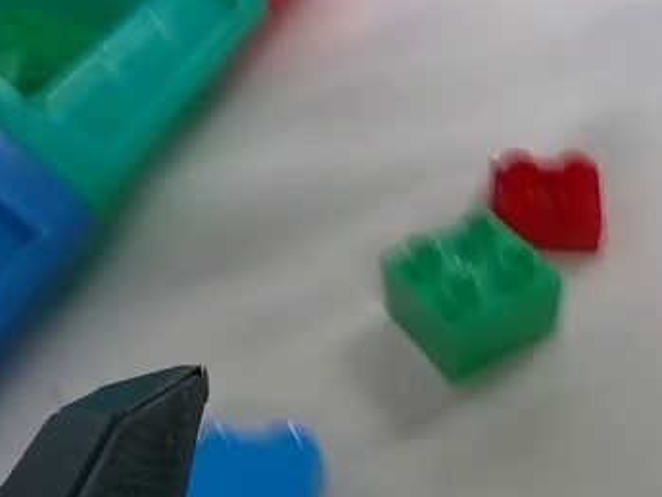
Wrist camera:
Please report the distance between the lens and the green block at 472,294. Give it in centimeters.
roughly 17.9 cm
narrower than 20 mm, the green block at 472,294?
no
